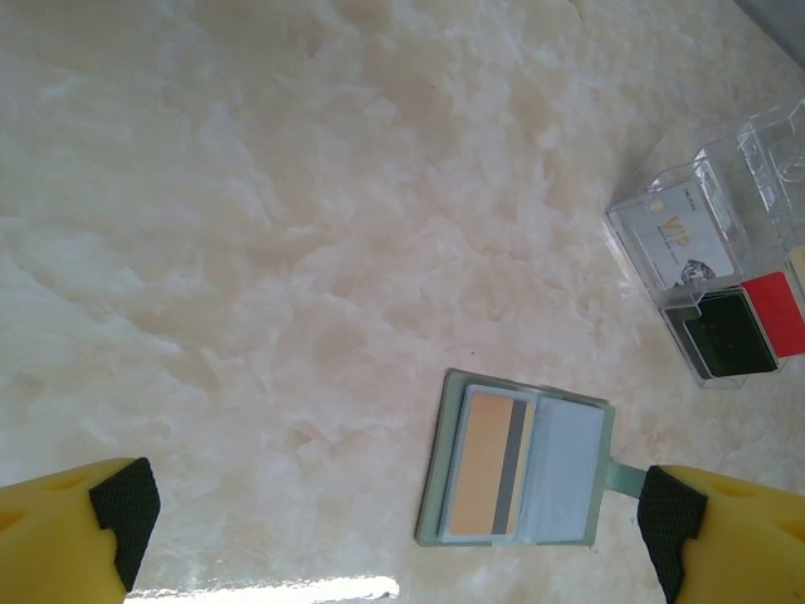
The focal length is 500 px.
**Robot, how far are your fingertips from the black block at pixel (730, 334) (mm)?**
404 mm

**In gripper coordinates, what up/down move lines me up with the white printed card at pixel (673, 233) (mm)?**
down: 41 mm

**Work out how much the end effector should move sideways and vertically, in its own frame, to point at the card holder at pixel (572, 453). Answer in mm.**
right: 124 mm, down: 174 mm

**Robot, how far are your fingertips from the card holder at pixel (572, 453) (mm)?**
292 mm

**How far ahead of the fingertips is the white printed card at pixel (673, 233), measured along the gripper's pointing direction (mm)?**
288 mm

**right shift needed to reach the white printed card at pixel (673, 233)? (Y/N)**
Y

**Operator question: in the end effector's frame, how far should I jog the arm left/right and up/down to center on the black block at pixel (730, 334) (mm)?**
right: 268 mm, down: 121 mm

